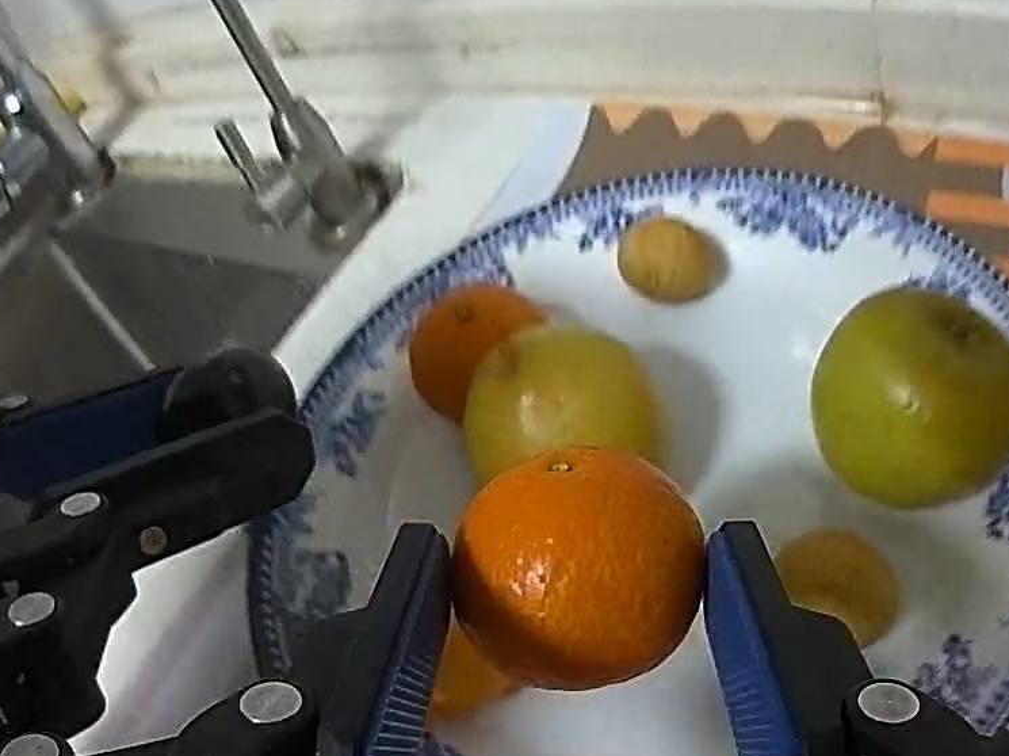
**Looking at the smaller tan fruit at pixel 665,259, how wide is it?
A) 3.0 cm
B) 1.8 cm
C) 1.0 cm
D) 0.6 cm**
A) 3.0 cm

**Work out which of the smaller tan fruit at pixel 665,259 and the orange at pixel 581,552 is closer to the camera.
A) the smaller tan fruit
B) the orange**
B) the orange

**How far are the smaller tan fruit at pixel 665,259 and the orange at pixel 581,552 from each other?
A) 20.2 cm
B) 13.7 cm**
B) 13.7 cm

